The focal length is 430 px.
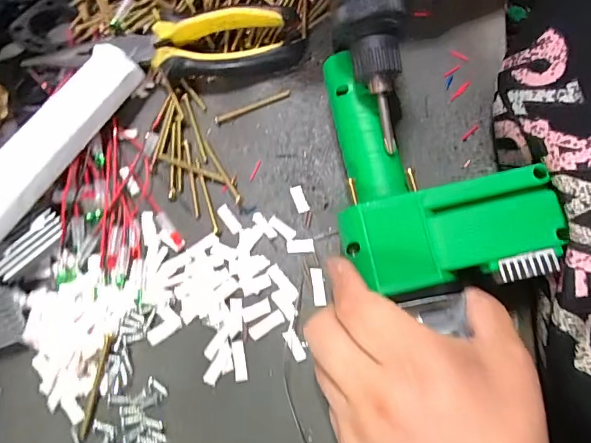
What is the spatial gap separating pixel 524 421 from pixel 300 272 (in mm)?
142

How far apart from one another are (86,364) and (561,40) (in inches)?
12.78

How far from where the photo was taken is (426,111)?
28.5 centimetres

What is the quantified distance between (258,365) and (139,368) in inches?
2.82

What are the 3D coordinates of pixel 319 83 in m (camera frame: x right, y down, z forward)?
(0.017, -0.100, 0.300)

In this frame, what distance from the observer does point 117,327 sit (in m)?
0.275

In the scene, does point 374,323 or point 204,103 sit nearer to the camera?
point 374,323

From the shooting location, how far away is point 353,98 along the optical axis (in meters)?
0.246

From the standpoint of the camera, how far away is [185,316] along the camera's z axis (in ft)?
0.897

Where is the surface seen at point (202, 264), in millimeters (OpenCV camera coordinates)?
(-58, 27, 280)

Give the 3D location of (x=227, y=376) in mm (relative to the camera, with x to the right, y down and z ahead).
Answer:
(-38, 89, 260)

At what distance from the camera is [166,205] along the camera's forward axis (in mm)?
296

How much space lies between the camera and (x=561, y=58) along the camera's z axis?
207mm

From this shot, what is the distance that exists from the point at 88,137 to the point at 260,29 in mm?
143

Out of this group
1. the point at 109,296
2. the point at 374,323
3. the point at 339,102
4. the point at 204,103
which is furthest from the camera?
the point at 204,103

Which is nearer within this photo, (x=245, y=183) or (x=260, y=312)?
(x=260, y=312)

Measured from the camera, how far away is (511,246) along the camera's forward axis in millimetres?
211

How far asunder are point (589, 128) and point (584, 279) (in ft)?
0.243

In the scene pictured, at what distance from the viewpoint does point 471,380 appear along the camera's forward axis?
0.176m

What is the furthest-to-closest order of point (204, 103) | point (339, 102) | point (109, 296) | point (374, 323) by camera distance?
point (204, 103)
point (109, 296)
point (339, 102)
point (374, 323)

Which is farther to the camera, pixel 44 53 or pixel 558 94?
pixel 44 53

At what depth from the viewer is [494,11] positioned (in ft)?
0.991

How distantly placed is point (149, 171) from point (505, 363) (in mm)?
245
